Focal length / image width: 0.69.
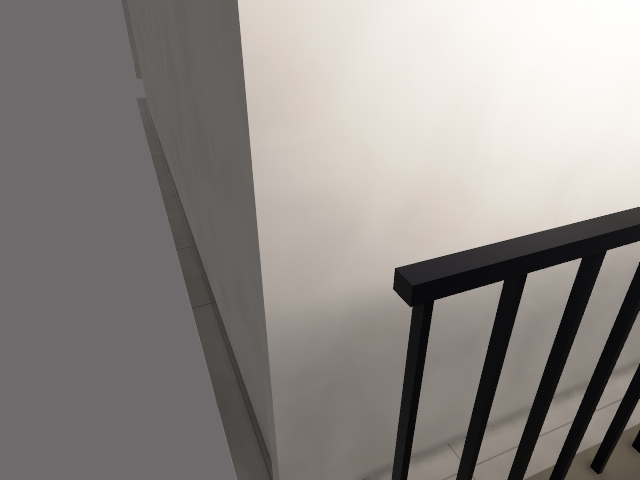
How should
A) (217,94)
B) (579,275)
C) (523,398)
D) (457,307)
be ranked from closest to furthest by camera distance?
1. (579,275)
2. (217,94)
3. (457,307)
4. (523,398)

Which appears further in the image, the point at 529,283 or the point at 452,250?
the point at 529,283

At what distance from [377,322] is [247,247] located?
372mm

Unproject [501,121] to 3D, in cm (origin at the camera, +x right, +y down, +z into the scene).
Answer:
(39.2, -25.6, 96.1)

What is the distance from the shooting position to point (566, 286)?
4.469 ft

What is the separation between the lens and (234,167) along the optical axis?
105.2 centimetres

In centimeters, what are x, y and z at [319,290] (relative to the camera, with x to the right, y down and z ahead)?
(-0.1, 11.1, 98.1)

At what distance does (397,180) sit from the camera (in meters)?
0.93

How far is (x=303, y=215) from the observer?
2.871 ft

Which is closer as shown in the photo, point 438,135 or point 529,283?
point 438,135

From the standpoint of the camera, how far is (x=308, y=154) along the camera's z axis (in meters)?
0.82

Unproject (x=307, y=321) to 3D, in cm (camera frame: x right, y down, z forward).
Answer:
(-2.8, 18.5, 101.0)

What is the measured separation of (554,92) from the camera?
3.220ft

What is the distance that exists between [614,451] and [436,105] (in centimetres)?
138.6

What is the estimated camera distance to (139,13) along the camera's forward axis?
3427mm

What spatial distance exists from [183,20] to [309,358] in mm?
1062

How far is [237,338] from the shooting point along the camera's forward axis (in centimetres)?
168.2

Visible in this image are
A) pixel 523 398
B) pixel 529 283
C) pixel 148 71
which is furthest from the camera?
pixel 148 71

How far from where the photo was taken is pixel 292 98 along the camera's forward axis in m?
0.76

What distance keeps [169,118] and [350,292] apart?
2.11 meters

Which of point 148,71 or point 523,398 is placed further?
point 148,71

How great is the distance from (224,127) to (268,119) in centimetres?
34.7

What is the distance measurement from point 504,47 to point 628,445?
143.2 centimetres
